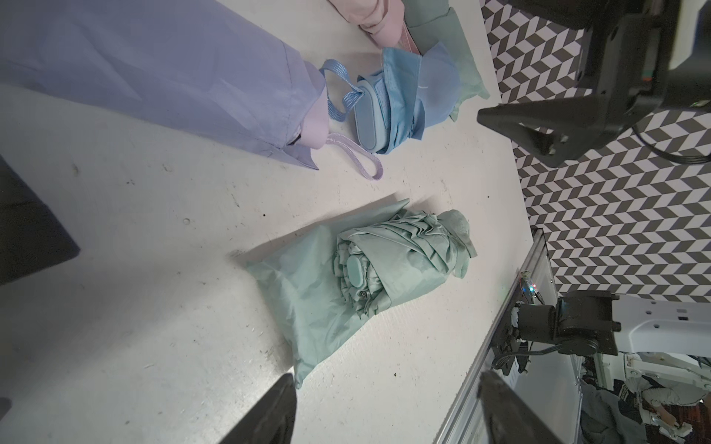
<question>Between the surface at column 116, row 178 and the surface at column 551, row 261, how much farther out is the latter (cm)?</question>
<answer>about 54.8cm</answer>
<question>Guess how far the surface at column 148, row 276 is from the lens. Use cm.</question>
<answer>about 13.8cm</answer>
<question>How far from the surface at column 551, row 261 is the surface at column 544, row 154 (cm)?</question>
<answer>about 58.1cm</answer>
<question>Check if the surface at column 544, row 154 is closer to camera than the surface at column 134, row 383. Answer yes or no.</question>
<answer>no</answer>
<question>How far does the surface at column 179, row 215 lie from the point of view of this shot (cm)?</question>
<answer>about 14.9cm</answer>
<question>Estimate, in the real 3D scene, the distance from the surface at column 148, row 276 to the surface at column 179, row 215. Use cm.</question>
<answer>about 3.6cm</answer>
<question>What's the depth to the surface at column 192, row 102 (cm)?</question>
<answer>about 13.2cm</answer>
